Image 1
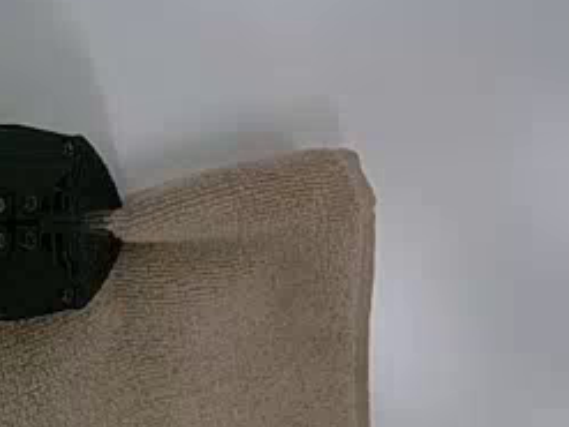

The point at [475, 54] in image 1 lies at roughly 31.7 cm from the camera.
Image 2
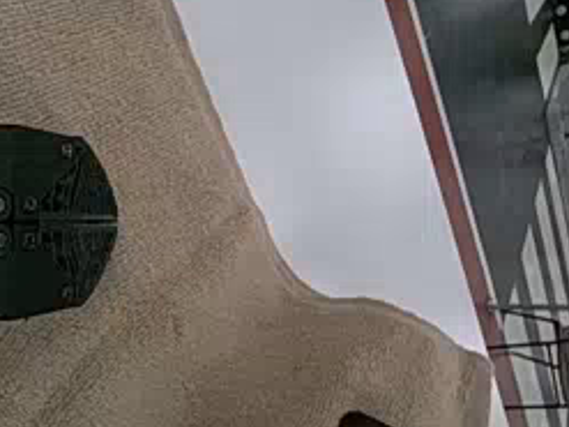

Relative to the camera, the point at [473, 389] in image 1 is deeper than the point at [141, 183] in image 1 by 13.7 cm.
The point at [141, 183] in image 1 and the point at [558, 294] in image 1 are 34.1 cm apart.
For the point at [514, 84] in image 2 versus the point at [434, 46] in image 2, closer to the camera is the point at [434, 46] in image 2.
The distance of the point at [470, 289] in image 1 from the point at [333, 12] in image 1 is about 20.2 cm.
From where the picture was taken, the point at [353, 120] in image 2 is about 42.4 cm away.
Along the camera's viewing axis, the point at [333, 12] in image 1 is 25.7 cm out.
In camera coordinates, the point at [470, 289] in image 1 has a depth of 33.8 cm.
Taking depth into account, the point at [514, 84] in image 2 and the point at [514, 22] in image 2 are 78.1 cm apart.
